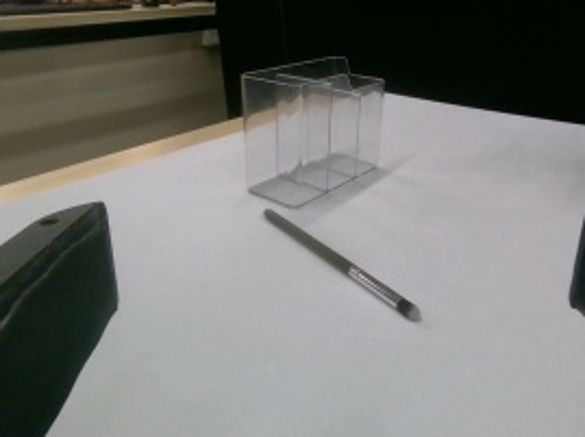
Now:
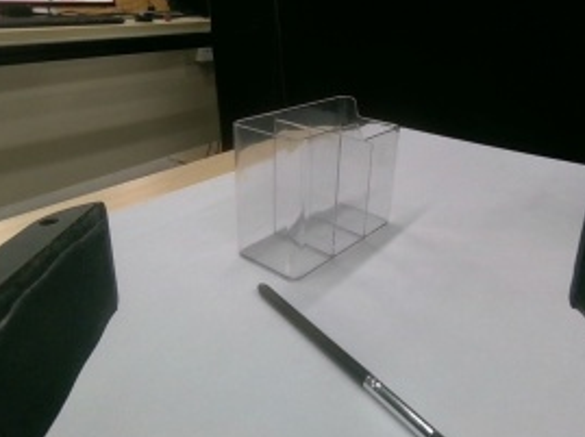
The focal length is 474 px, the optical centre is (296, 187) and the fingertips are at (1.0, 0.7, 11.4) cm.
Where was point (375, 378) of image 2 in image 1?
[358, 268]
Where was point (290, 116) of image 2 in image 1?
[290, 71]
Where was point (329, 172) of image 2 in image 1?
[323, 125]
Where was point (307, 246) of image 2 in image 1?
[305, 184]
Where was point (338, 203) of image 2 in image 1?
[331, 153]
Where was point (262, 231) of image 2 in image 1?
[266, 173]
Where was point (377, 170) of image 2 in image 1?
[366, 123]
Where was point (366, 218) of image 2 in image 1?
[357, 164]
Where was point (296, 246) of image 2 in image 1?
[296, 184]
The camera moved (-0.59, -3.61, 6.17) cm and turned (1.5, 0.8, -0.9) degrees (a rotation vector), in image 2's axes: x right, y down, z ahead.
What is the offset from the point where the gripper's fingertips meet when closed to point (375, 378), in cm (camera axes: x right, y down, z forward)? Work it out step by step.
Match in image 1: (358, 268)
Lens distortion: small
With the camera's turn undone = (358, 268) rotated by (-1.5, -0.8, 0.9) degrees = (350, 282)
Shift in y = 282 - 378 = -96 px
Pixels from centre = 282 - 187 = 95 px
Depth = (focal length · move down - pixels from centre · move ahead) / shift = (474 · (-3.61) - 95 · 6.17) / (-96) = (-1711.14 - 586.15) / (-96) = -2297.29 / (-96) = 23.9 cm
Right of the camera = (x - centre x) · depth / focal length = (375 - 296) · 23.9 / 474 = 4.0 cm
Down from the camera = (y - centre y) · depth / focal length = (378 - 187) · 23.9 / 474 = 9.6 cm
Offset = (right, down, depth) - fingertips = (4.0, 9.6, 23.9) - (1.0, 0.7, 11.4) = (3.0, 8.9, 12.5) cm
Would closing now pinch that exact spot? no
